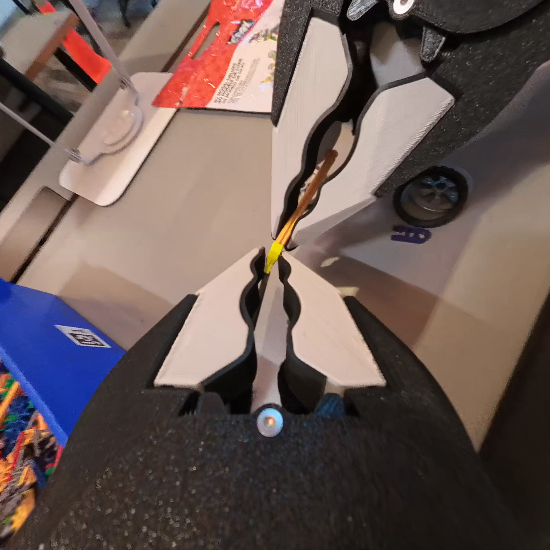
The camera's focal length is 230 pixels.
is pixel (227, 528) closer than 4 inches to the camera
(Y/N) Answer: Y
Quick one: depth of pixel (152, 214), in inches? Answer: 10.9 inches
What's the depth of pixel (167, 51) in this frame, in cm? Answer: 38.4 centimetres
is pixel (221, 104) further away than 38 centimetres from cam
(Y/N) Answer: N
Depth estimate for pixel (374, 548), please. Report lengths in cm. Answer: 3.6 centimetres
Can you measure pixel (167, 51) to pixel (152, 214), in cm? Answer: 32.0 centimetres
